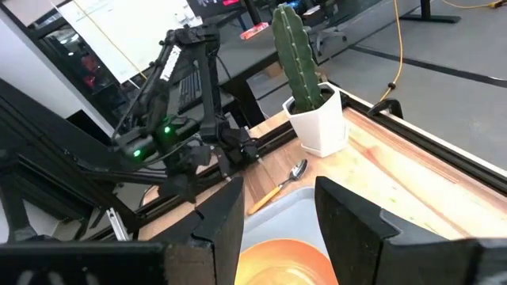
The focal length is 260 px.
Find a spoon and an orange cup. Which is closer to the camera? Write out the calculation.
Spoon: at (299, 167), depth ≈ 65.1 cm
Orange cup: at (282, 261), depth ≈ 47.6 cm
Compare the depths: 47.6 < 65.1
Answer: orange cup
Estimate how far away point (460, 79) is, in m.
1.95
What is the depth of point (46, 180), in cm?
253.8
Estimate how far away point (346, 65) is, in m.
2.94
